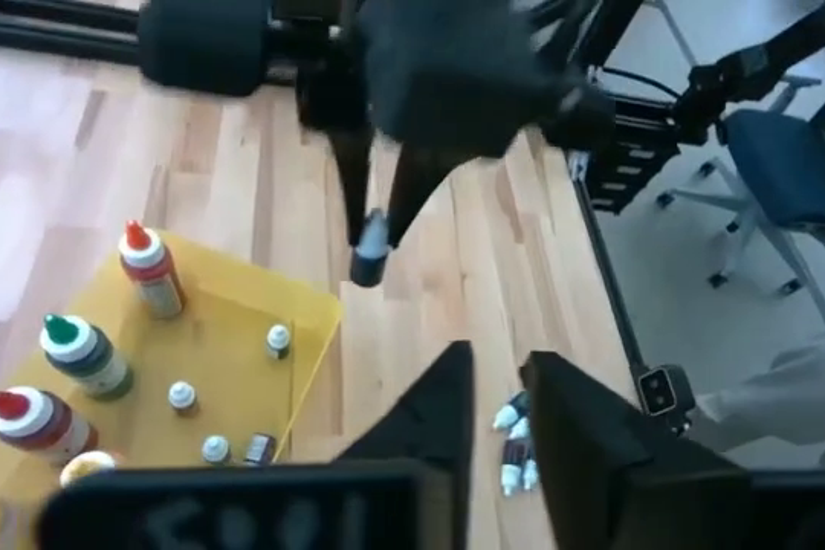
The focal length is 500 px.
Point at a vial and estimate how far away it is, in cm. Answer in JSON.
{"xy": [278, 335], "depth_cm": 43.0}
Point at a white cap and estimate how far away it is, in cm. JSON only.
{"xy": [179, 391], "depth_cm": 37.3}
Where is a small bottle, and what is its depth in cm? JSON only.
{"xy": [84, 358], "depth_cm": 33.0}
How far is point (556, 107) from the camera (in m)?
0.153
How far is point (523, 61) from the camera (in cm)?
13.8
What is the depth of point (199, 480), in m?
0.035
